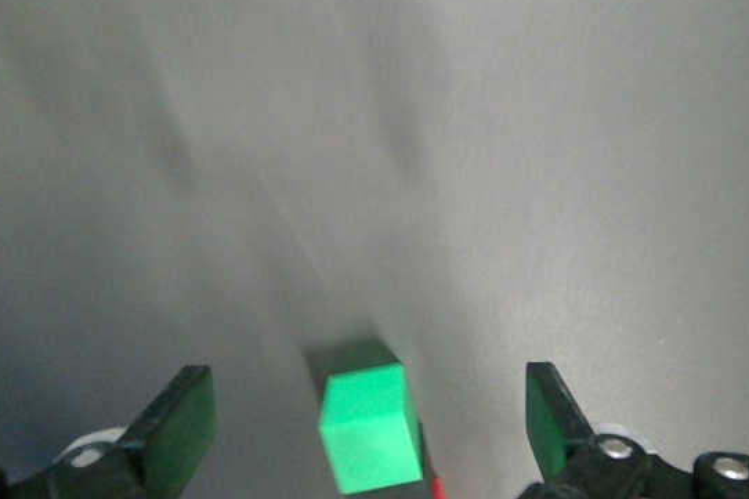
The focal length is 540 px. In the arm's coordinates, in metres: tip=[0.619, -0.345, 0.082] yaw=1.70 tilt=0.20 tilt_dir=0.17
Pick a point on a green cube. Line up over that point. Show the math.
Green cube: pixel (366, 425)
Going straight down, the gripper lands at: (380, 284)
Error right in the picture ≈ -0.005 m
Error up in the picture ≈ -0.036 m
Picture right, in the arm's axes = (cos(yaw), sin(yaw)) = (cos(1.70), sin(1.70)) = (-0.129, 0.992)
Picture up, in the arm's axes = (-sin(yaw), cos(yaw)) = (-0.992, -0.129)
Move = error right · picture right + error up · picture up = -0.005 · (-0.129, 0.992) + (-0.036) · (-0.992, -0.129) = (0.036, 0.000) m
Goal = tip + move = (0.619, -0.345) + (0.036, 0.000) = (0.655, -0.345) m
Distance to move = √(0.036² + 0.000²) = 0.036 m
Lined up already (within 0.02 m)? 0.036 ≥ 0.02, so no
